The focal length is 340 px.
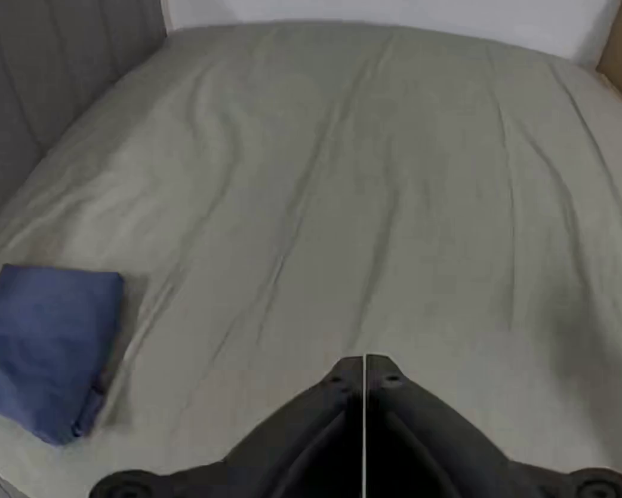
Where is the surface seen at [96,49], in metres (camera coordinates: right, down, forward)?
(-0.520, -0.438, 0.605)

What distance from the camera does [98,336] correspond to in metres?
0.300

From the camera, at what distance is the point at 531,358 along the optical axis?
27.4cm

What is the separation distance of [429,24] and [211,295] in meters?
0.992

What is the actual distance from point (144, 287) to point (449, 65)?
0.757 meters

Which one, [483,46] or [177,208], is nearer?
[177,208]

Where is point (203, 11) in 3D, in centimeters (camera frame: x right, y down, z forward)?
(-37.4, -74.0, 88.2)

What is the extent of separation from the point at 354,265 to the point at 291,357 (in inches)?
4.61

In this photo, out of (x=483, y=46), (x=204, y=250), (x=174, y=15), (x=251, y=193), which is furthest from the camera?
(x=174, y=15)

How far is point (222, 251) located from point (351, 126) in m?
0.285

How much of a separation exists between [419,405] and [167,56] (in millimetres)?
962

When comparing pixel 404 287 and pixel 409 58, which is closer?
pixel 404 287

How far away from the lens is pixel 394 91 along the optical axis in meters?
0.578

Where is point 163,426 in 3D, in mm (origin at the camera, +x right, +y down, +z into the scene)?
(-134, 157, 262)

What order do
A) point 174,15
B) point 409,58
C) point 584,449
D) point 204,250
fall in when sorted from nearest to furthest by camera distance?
point 584,449 < point 204,250 < point 409,58 < point 174,15

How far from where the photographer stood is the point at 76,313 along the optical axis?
306 millimetres

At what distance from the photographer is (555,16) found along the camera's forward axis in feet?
2.318

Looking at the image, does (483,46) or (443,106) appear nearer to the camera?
(443,106)

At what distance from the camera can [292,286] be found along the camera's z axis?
344 millimetres

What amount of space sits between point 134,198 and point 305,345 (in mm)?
311

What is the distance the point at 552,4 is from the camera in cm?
67.8

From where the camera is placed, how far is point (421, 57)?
0.689 metres

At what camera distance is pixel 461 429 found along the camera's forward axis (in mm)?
67
